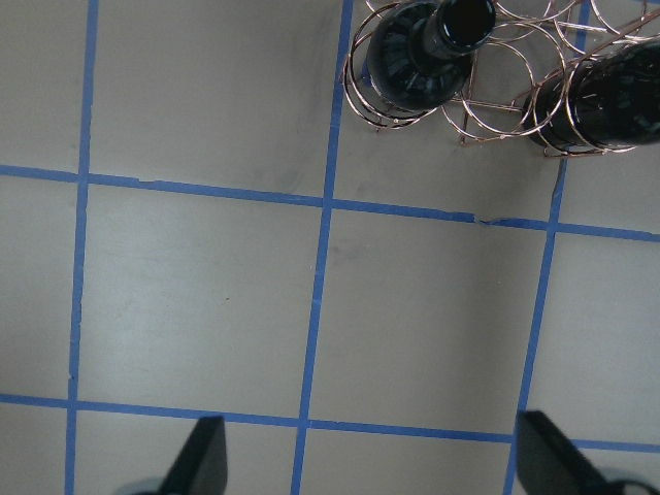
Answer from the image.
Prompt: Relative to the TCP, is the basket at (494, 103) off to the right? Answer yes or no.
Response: yes

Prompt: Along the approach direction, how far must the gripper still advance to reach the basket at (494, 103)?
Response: 33.4 cm

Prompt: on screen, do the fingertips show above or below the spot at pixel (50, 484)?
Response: above

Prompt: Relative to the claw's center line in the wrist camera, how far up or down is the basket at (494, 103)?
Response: up: 17.3 cm

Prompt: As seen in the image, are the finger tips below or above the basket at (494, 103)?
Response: below

